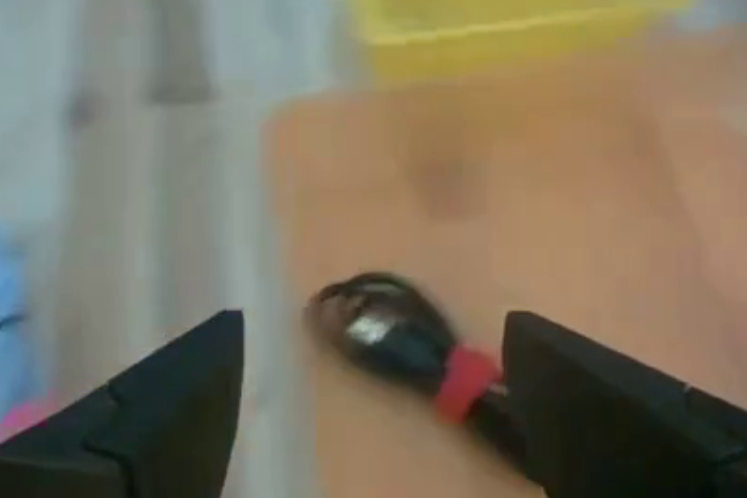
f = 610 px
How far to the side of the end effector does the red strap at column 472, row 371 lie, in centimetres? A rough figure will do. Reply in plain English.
Centering the tool tip on the red strap at column 472, row 371 calls for a sideways translation of 5 cm right.
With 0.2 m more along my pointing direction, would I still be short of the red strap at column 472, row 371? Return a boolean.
false
